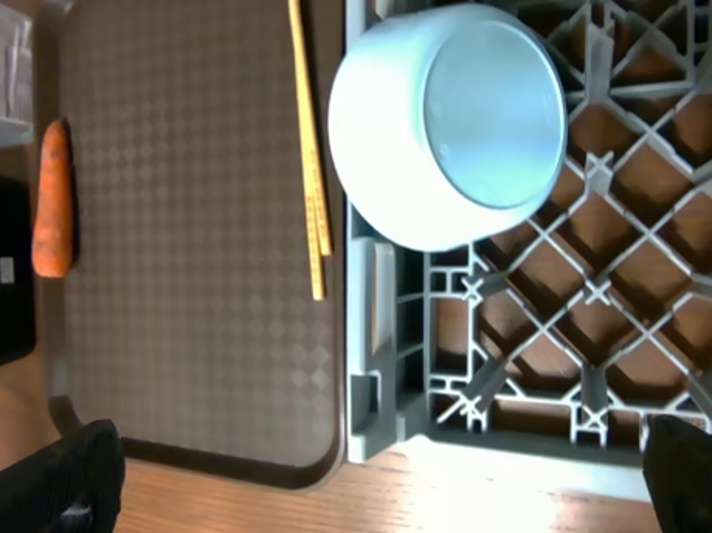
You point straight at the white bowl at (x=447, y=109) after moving 0.02 meters to the right and 0.05 meters up.
